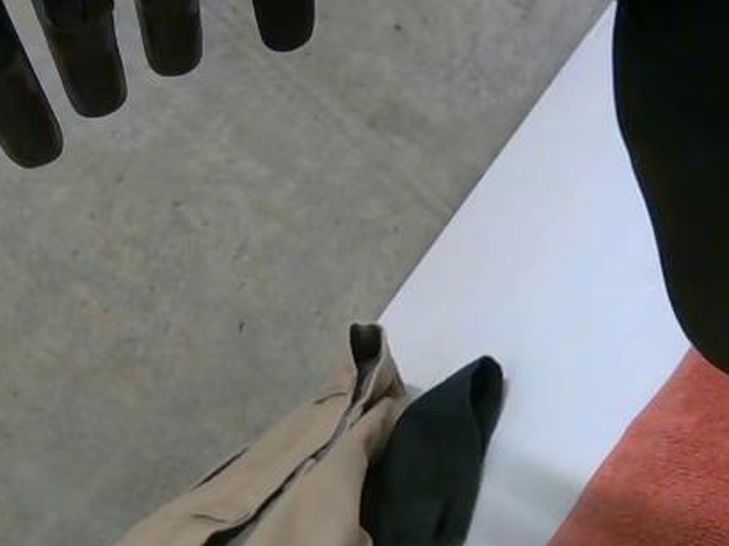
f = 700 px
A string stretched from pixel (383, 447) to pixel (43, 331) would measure 12.6 in.
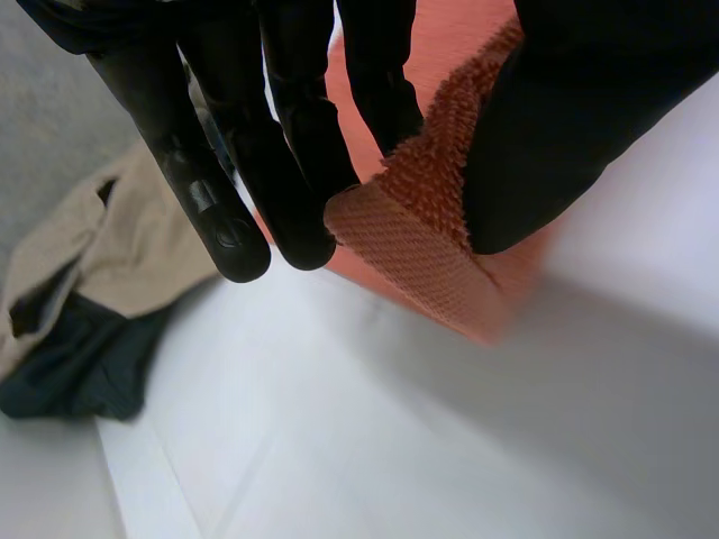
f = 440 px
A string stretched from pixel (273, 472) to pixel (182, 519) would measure 3.7 in.
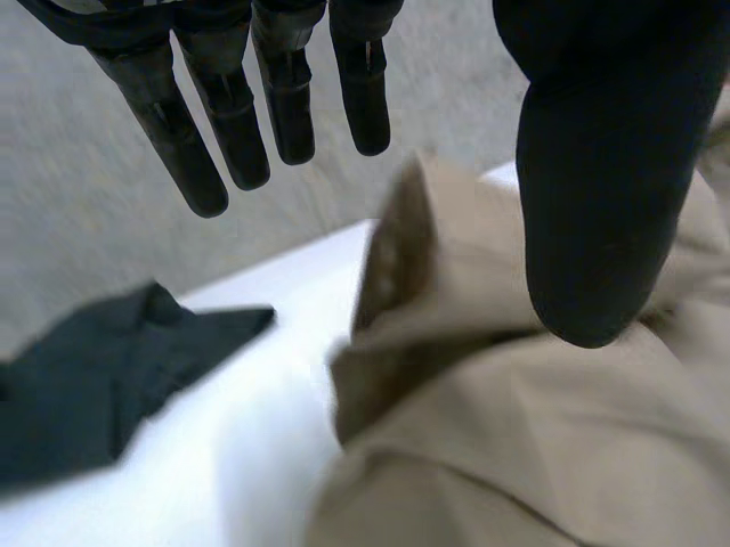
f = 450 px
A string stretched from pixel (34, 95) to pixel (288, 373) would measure 19.3 in.
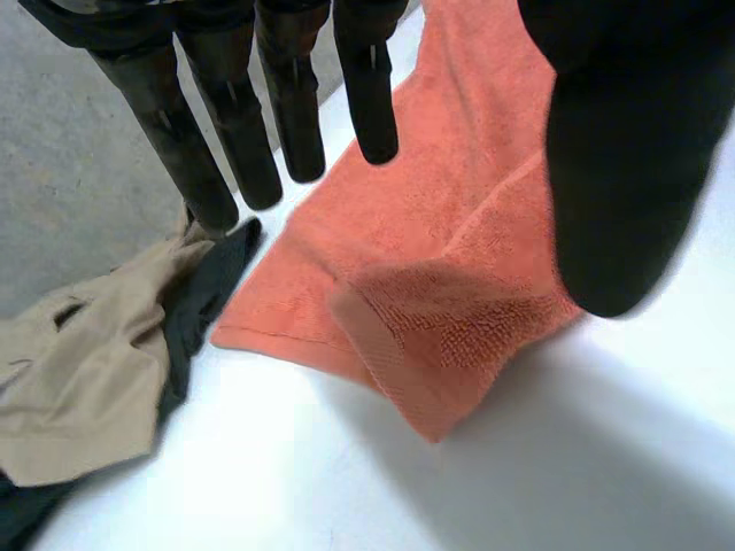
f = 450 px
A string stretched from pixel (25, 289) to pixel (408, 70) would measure 22.5 in.
